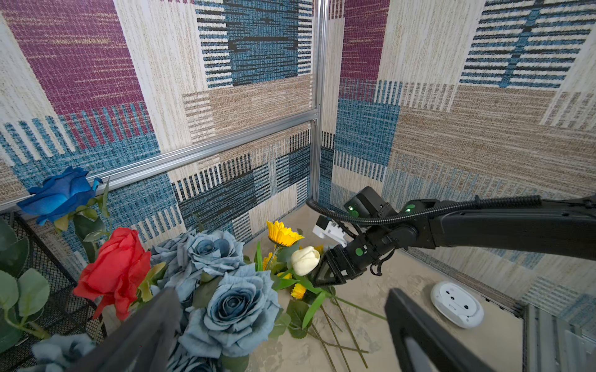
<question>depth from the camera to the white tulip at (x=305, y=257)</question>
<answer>12.3 inches</answer>
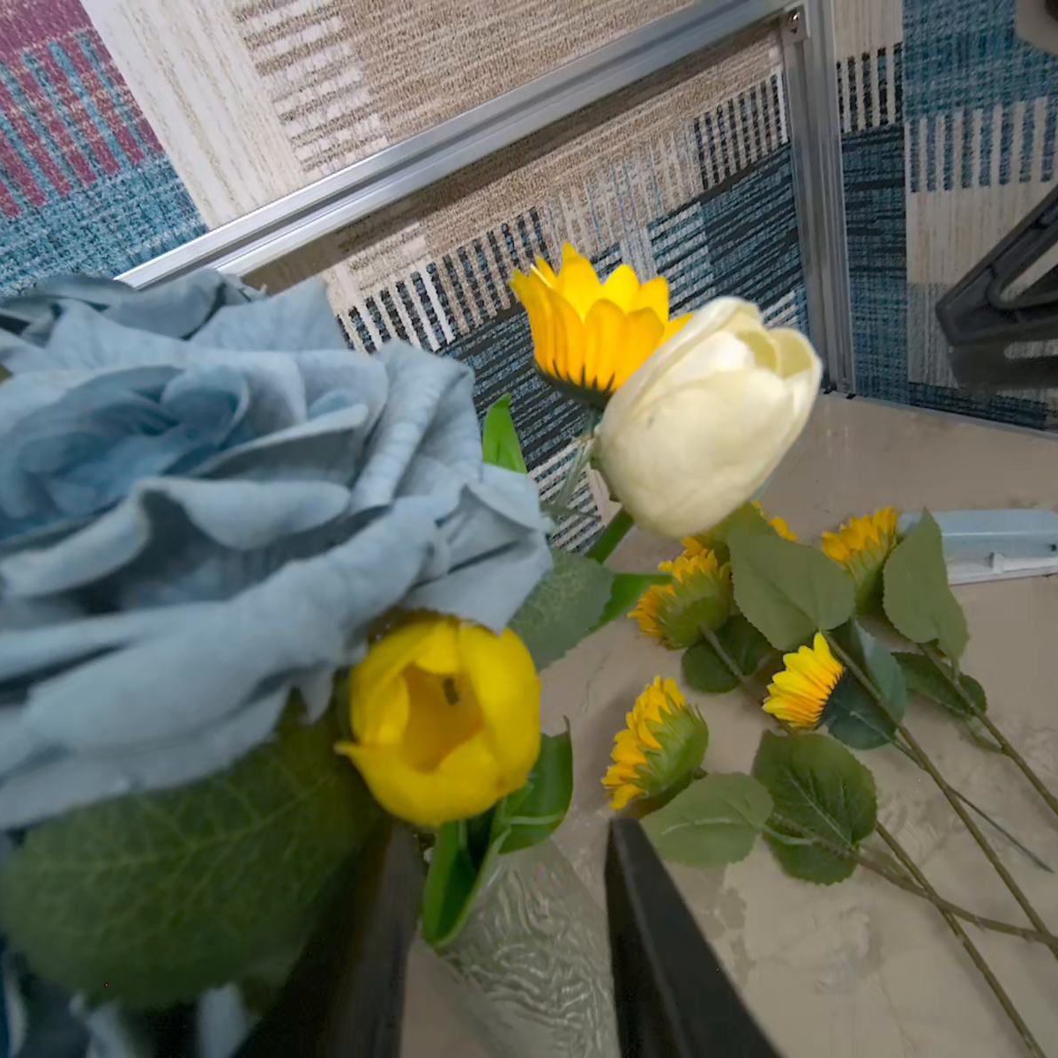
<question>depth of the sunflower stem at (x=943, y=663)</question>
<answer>15.4 inches</answer>
